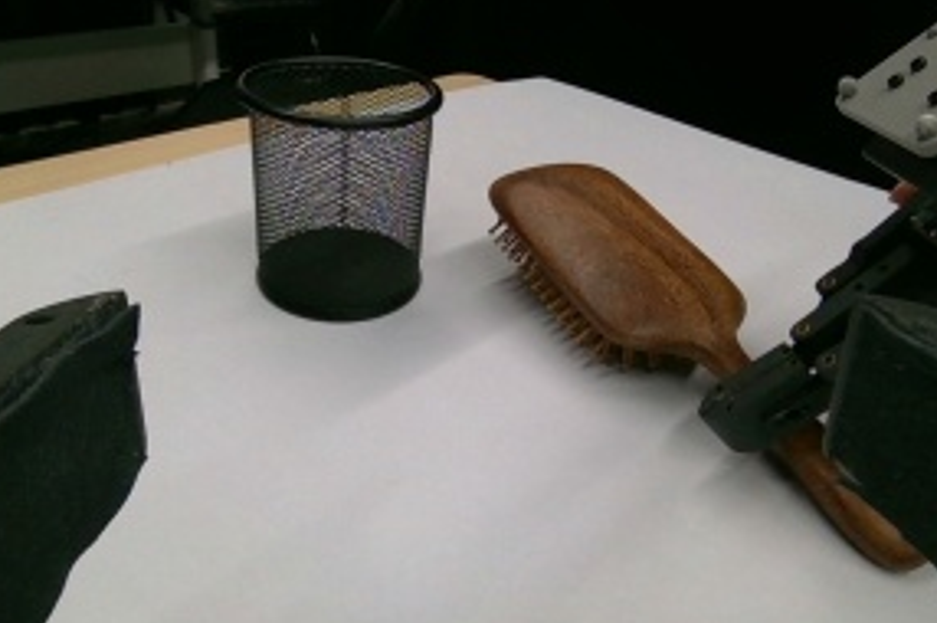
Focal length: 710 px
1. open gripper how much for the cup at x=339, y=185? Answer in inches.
3.0 inches
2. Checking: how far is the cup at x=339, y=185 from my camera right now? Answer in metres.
0.297 metres
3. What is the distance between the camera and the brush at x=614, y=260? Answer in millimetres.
320 millimetres
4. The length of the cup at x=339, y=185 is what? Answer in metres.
0.127 metres
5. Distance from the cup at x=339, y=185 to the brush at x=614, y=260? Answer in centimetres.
12.6 centimetres
